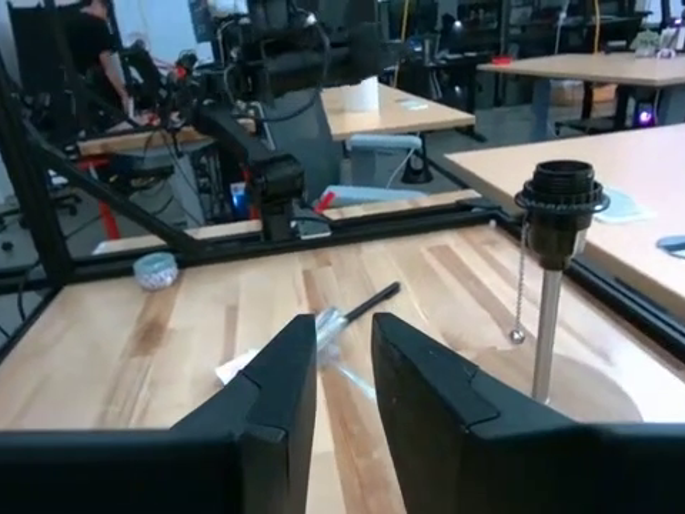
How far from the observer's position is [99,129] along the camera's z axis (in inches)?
90.96

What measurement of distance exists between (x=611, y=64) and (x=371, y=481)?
3161 mm

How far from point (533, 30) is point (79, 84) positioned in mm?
4079

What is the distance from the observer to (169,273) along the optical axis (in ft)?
2.221

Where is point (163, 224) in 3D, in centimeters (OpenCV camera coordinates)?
(-28.2, -5.0, 71.0)

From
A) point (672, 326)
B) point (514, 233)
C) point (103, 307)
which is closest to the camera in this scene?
point (672, 326)

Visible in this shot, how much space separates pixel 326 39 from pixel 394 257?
316 millimetres

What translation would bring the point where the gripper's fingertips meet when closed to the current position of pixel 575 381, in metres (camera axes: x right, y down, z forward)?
(0.197, 0.090, 0.301)

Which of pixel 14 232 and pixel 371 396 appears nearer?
pixel 371 396

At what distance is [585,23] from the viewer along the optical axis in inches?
145.73

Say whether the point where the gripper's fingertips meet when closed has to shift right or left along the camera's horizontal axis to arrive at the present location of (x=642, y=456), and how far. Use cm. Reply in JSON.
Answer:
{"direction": "right", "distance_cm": 2.0}

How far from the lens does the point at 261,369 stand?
0.075 metres

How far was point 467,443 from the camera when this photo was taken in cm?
6.2

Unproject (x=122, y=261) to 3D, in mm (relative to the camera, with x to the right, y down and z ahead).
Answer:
(-366, 8, 744)

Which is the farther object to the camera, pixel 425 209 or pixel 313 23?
pixel 425 209

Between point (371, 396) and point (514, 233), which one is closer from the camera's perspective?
point (371, 396)

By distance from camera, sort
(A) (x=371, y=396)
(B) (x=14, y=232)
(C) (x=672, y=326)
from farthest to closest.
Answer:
1. (B) (x=14, y=232)
2. (C) (x=672, y=326)
3. (A) (x=371, y=396)

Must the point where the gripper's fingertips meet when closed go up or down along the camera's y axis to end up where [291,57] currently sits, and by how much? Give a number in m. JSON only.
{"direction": "up", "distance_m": 0.274}

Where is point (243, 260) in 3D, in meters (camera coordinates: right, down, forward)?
(-0.161, 0.006, 0.741)

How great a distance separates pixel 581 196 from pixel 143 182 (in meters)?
2.330

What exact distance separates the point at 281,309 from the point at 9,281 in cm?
47.6

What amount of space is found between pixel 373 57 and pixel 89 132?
86.46 inches

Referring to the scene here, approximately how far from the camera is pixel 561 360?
1.426ft

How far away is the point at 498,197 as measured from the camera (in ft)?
2.972

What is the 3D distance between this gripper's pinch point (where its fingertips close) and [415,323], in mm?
438

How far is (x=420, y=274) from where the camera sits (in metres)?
0.645

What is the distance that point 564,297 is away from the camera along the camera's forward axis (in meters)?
0.561
